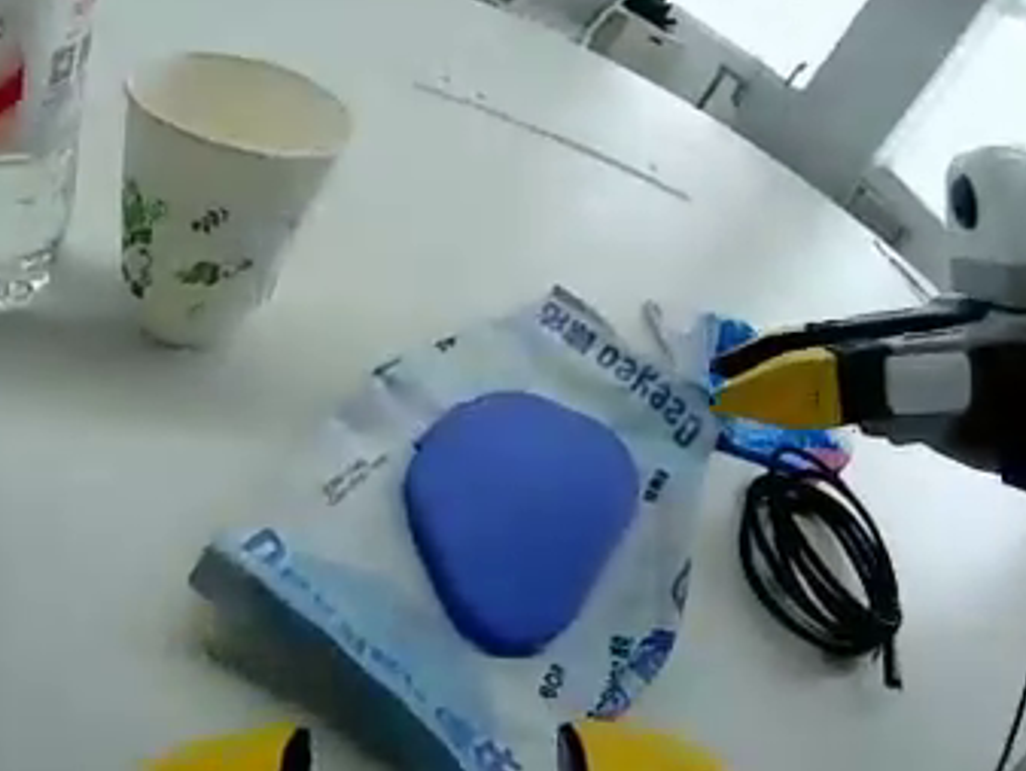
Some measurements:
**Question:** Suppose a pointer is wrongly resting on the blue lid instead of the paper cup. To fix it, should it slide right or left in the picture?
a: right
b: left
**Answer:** b

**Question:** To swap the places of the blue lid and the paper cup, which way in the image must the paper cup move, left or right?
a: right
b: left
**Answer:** a

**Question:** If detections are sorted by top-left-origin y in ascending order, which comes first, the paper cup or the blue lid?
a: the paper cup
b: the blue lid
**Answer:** a

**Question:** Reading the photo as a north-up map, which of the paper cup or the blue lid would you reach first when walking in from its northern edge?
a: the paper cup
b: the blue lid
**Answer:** a

